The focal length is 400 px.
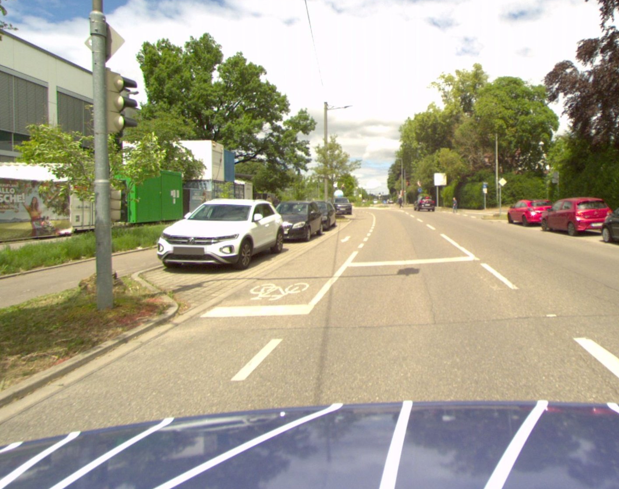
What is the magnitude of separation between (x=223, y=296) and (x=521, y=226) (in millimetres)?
16191

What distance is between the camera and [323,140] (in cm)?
2777

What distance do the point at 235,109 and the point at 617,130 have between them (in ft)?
114

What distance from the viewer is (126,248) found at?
1275 cm

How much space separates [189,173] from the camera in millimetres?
30576

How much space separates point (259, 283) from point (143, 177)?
635cm

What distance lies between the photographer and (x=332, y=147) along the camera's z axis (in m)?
27.3

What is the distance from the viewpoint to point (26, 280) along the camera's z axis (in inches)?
372

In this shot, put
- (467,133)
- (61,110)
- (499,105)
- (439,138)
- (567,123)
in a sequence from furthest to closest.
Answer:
(439,138)
(467,133)
(499,105)
(61,110)
(567,123)

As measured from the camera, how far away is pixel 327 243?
15.7 meters

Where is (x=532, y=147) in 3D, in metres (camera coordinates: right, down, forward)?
(27.17, -11.59, 42.87)

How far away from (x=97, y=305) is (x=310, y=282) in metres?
3.52

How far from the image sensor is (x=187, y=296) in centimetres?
789

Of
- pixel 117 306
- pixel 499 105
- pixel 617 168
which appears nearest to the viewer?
pixel 117 306

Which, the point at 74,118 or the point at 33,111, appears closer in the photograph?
the point at 33,111

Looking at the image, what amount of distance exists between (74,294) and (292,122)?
3928 centimetres

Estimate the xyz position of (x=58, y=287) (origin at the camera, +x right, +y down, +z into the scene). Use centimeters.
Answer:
(-435, 70, 882)

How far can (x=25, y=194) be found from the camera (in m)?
16.0

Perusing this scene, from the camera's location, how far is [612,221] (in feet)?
35.3

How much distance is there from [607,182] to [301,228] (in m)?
15.7

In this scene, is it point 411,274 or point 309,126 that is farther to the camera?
point 309,126

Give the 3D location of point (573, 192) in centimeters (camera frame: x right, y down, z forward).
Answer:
(1577, -298, 2075)
